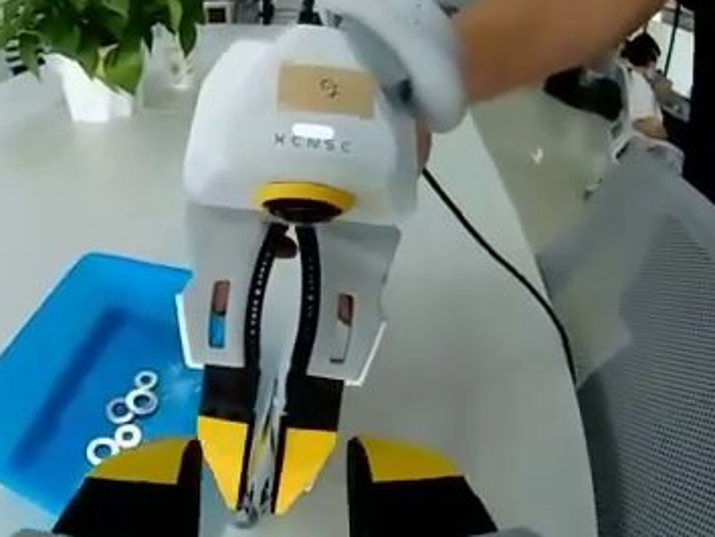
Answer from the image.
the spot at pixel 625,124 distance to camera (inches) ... 79.0
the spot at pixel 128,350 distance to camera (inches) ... 10.0
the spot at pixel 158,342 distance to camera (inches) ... 10.4
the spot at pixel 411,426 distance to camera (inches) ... 10.0
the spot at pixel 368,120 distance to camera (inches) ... 4.1
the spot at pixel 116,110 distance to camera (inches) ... 22.3
